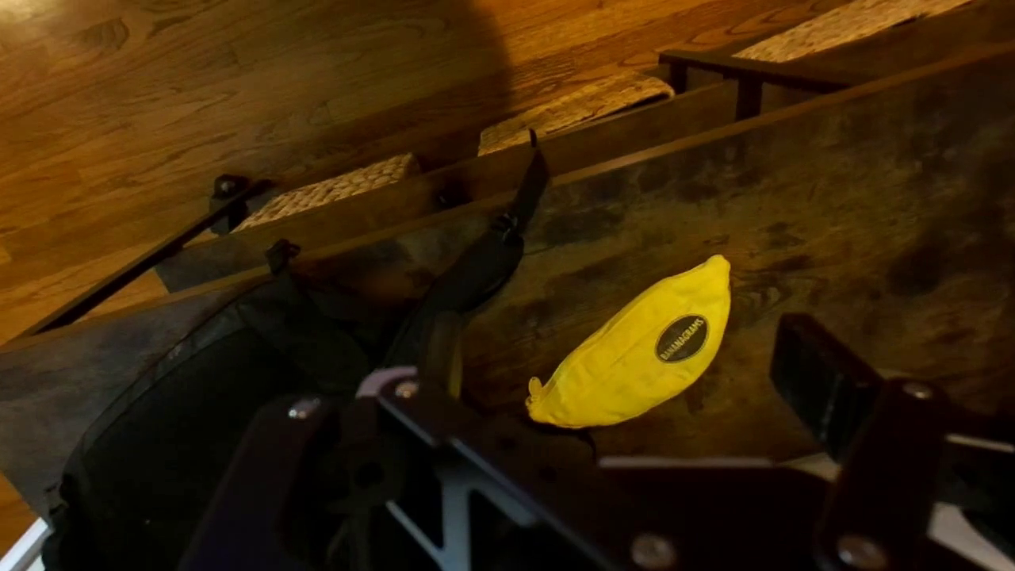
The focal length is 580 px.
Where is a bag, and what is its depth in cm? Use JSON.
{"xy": [646, 355], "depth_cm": 49.0}
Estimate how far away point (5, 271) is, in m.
1.32
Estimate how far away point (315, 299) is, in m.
0.47
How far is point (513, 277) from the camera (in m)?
0.51
